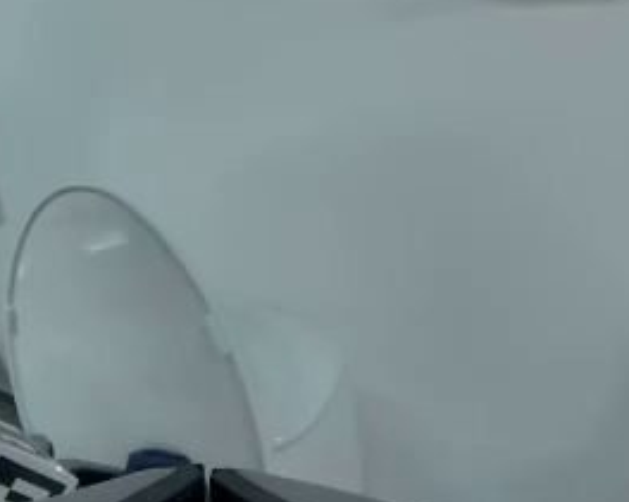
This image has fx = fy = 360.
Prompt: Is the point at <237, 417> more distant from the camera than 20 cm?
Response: yes

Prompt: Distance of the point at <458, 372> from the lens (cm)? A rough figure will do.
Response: It's roughly 53 cm from the lens.

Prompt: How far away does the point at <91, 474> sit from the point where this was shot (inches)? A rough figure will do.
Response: Close to 10 in.

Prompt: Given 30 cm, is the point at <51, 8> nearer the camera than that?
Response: no

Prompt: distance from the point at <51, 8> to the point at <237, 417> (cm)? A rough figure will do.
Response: I'd say 72 cm.

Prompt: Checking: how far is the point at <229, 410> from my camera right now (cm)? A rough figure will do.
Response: The camera is 26 cm from the point at <229, 410>.

